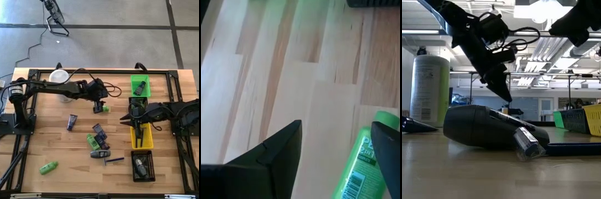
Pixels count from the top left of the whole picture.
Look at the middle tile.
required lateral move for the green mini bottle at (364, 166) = right
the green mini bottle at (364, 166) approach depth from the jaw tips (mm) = 24
